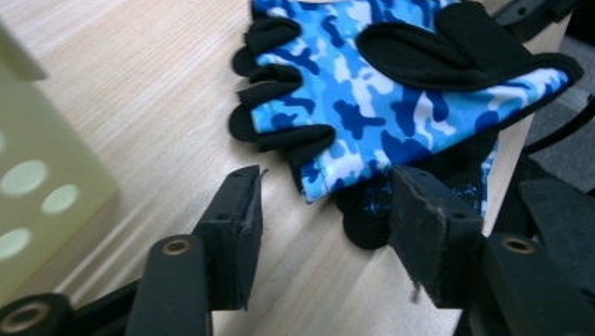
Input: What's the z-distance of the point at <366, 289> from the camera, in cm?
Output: 10.8 centimeters.
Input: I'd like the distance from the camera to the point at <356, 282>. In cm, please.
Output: 10.9 centimeters.
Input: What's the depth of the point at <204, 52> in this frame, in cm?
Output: 14.4 centimeters.
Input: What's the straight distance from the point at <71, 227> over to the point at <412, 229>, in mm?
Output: 100 millimeters.
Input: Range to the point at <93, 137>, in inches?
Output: 4.7 inches.
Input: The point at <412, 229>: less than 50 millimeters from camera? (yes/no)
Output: No.
